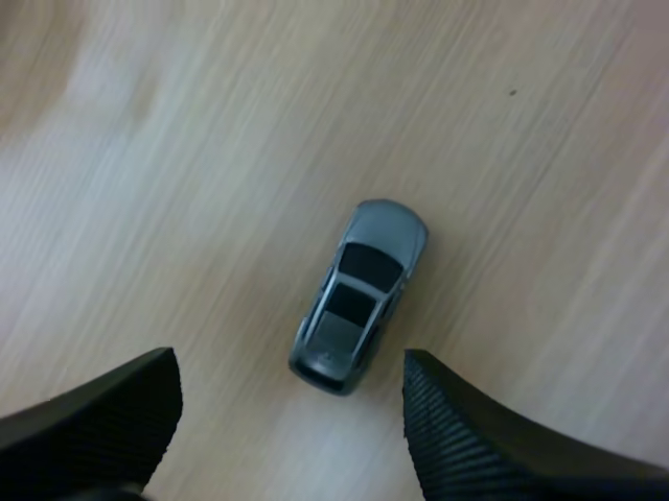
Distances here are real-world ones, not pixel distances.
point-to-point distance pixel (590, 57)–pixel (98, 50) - 18.9 centimetres
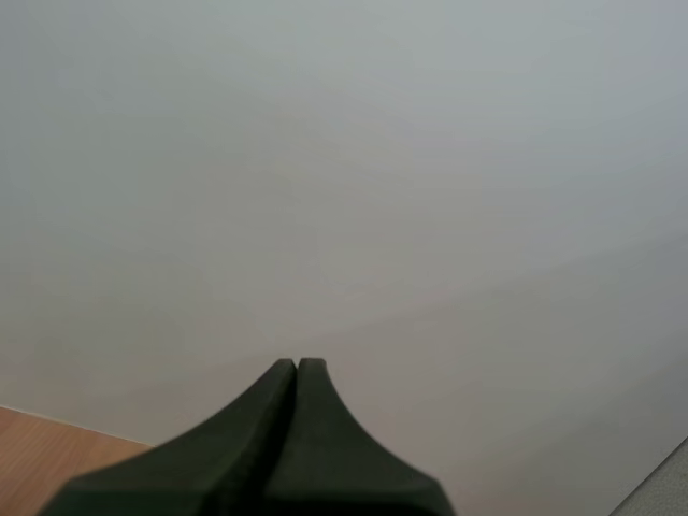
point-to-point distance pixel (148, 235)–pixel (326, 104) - 23.1 centimetres
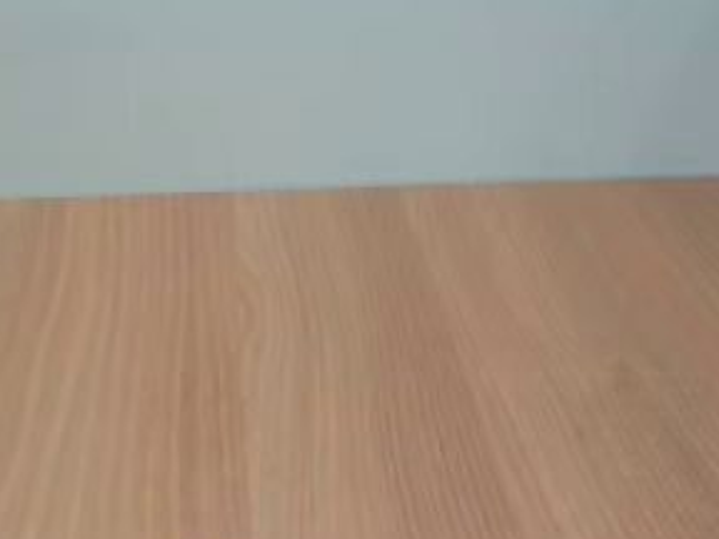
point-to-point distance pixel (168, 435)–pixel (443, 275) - 15.0 centimetres
